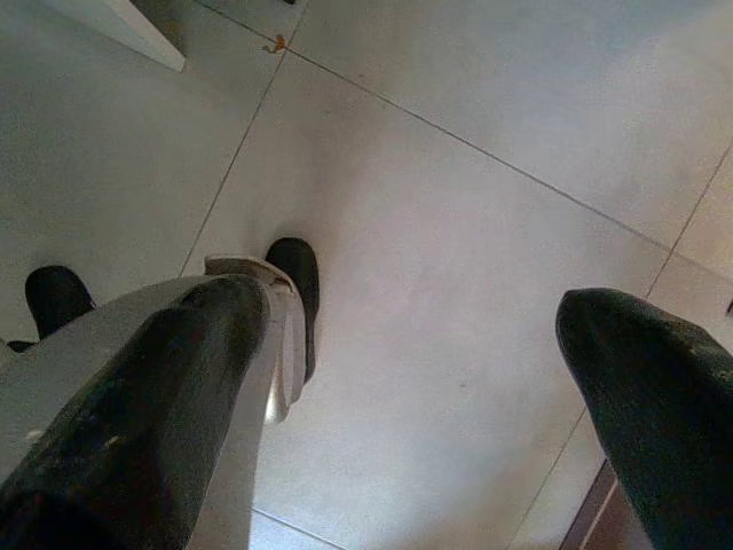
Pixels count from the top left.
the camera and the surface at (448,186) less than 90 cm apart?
Yep
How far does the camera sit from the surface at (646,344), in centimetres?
7.3 cm
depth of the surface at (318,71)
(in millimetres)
566 mm
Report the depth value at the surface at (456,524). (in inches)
26.4 in
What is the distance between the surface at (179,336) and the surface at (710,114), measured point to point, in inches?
28.9 in
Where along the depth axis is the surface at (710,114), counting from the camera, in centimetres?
59.3 cm
